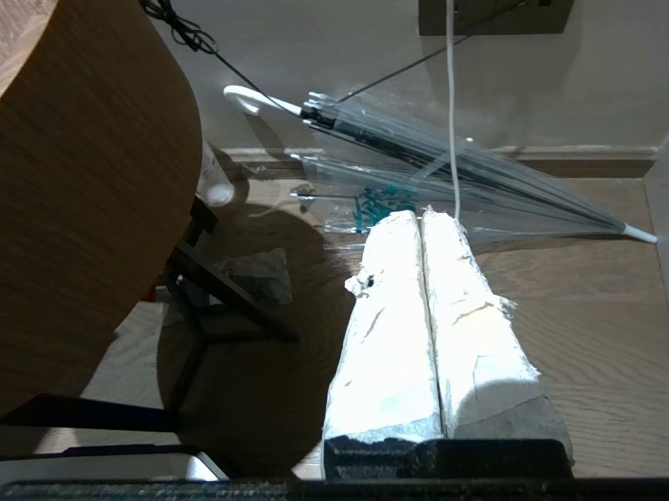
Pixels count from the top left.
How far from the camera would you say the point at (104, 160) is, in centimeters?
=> 26.2 cm
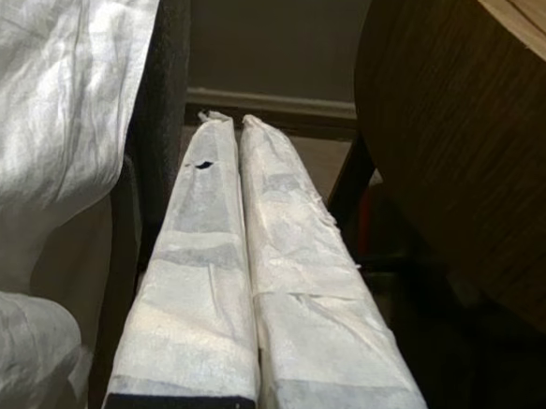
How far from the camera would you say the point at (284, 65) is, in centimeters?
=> 84.3 cm
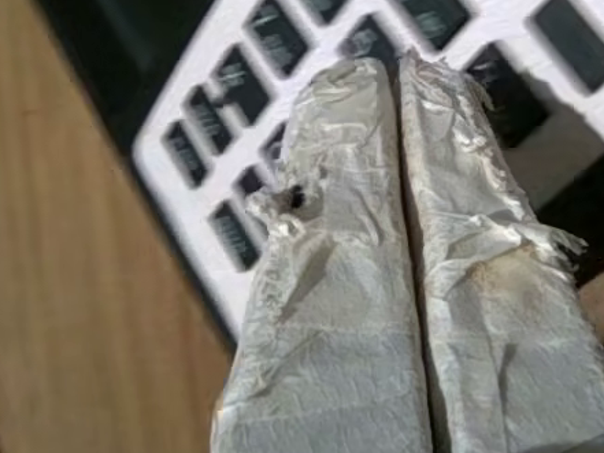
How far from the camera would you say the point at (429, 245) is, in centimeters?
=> 9.0 cm
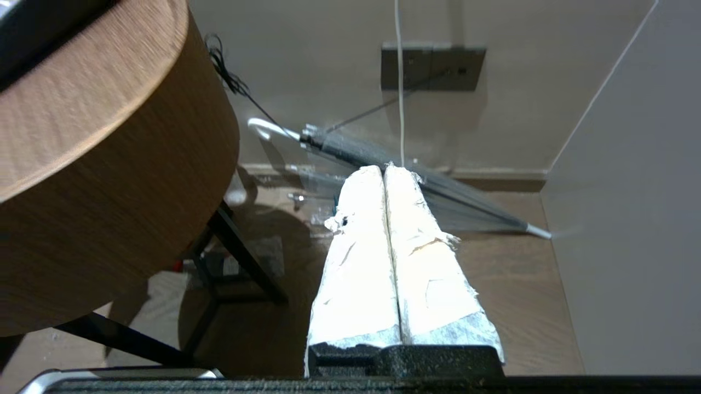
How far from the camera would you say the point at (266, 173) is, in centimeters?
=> 91.3 cm
